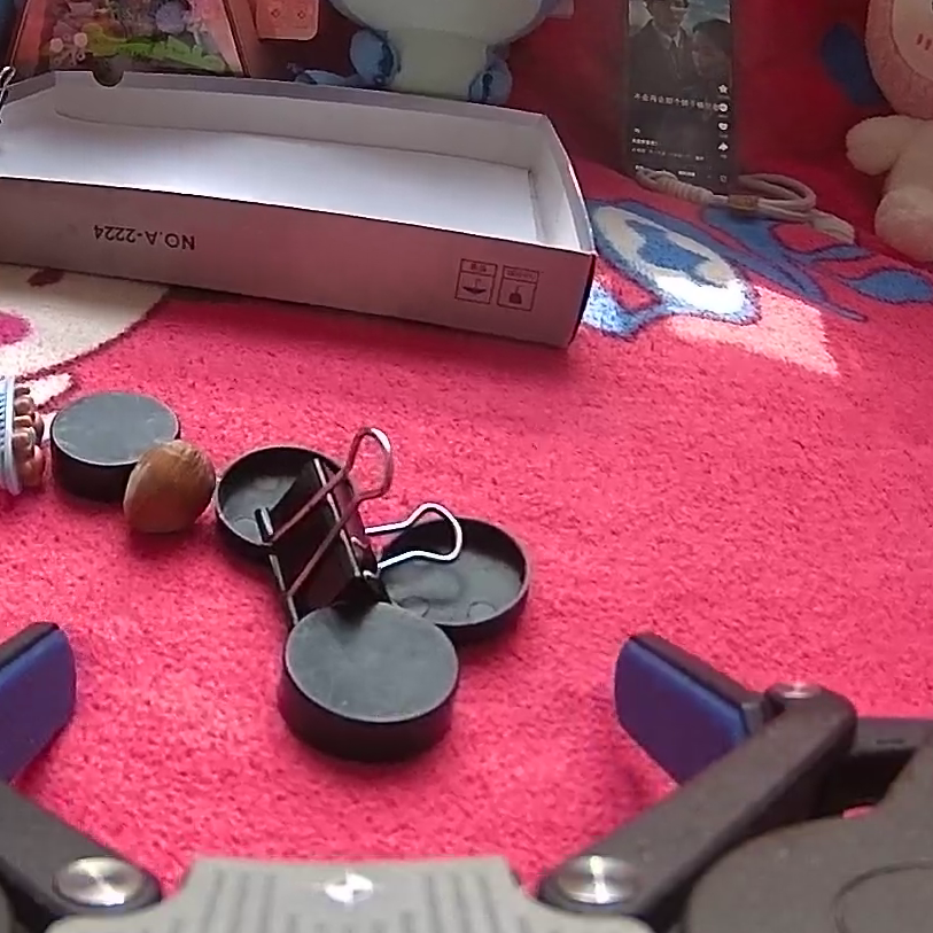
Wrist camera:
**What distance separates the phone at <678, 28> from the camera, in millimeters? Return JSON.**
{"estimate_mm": 492}

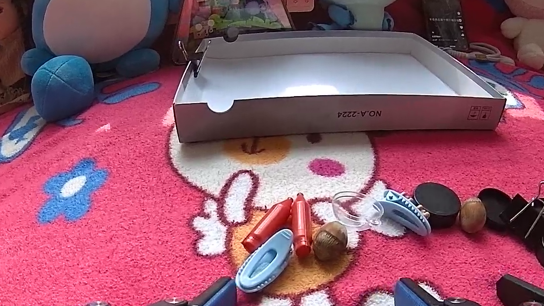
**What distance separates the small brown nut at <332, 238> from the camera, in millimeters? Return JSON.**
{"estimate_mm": 178}

